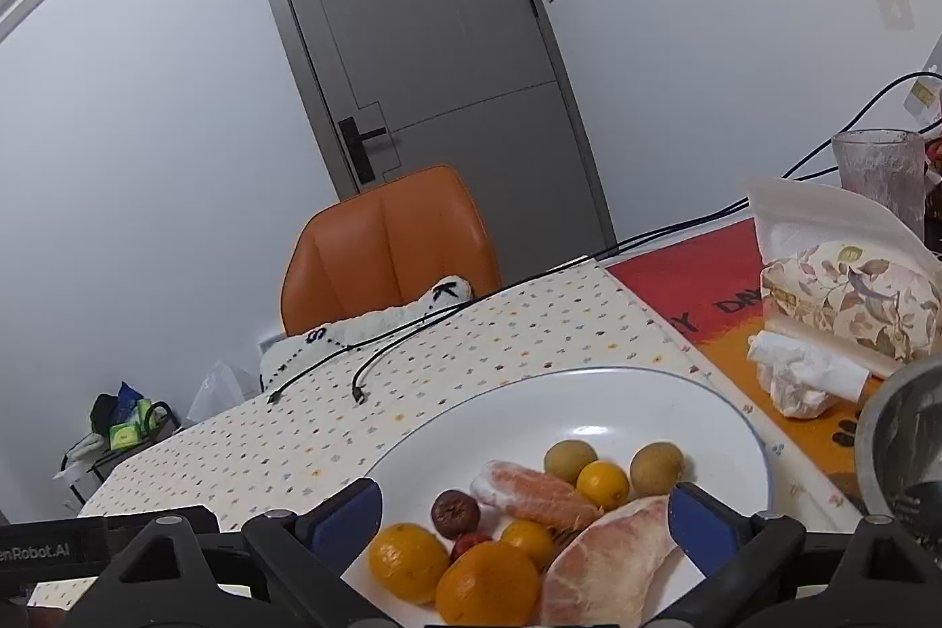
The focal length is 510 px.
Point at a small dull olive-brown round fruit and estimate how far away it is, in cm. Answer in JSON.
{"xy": [656, 466], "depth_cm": 22.5}
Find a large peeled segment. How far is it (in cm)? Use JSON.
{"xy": [603, 573], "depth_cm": 18.6}
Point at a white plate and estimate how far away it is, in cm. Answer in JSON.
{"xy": [615, 408], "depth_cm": 27.8}
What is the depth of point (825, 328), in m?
0.282
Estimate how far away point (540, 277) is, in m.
0.592
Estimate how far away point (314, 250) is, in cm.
96.5
